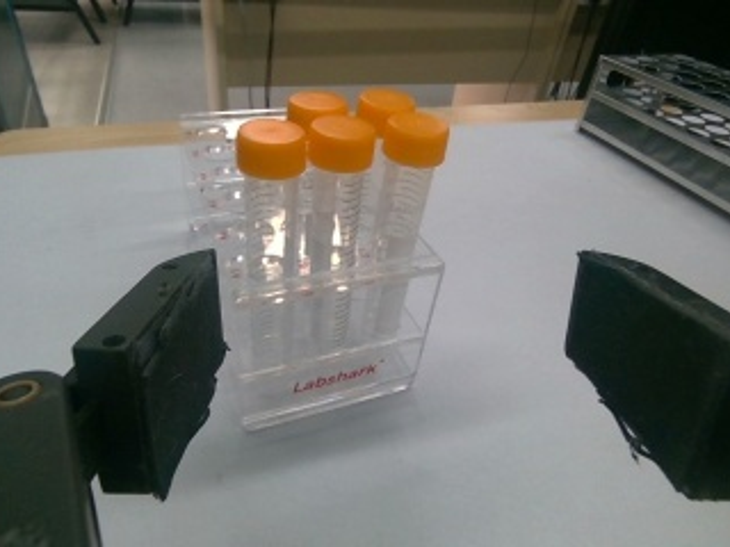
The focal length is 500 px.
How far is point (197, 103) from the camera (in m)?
2.288
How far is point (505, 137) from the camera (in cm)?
47.1
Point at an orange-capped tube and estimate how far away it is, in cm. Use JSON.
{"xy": [313, 105], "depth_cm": 16.3}
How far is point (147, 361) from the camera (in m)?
0.068
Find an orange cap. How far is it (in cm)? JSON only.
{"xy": [272, 156], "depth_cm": 14.1}
